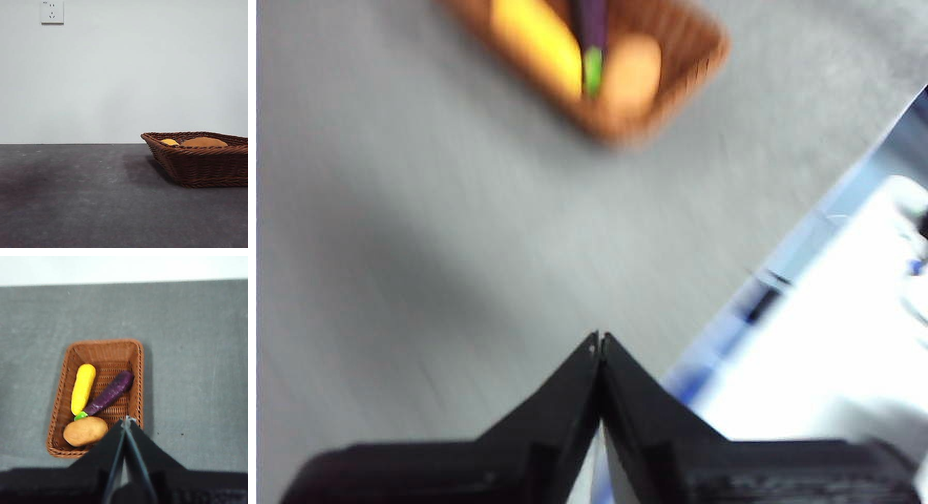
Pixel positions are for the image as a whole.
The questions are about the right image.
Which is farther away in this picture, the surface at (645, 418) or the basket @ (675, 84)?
The basket @ (675, 84)
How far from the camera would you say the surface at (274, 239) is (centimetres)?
Approx. 44.4 cm
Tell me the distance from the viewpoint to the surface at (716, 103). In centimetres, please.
Approx. 58.1 cm
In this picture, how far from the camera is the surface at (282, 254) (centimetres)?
Approx. 43.9 cm
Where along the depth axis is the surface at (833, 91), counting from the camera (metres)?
Approx. 0.616 m
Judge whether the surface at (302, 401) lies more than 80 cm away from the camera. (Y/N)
N
